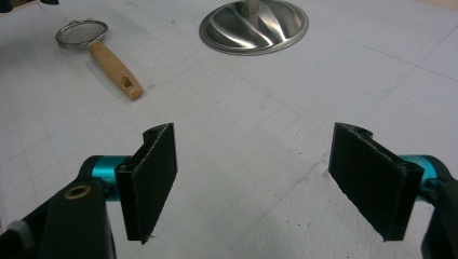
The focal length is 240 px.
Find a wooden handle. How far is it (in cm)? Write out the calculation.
Pixel: (117, 71)
Edge pixels: (108, 76), (122, 64)
Size in pixels = √((122 - 108)² + (76 - 64)²) = 18 px
Physical size ≈ 2.1 cm
Depth = focal length × physical size / size in pixels = 240 × 2.1 / 18 = 28.0 cm
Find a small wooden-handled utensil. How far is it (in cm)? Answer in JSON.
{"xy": [80, 36], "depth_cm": 36.3}
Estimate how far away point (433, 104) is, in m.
0.204
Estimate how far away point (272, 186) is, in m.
0.174
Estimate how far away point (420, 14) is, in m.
0.292
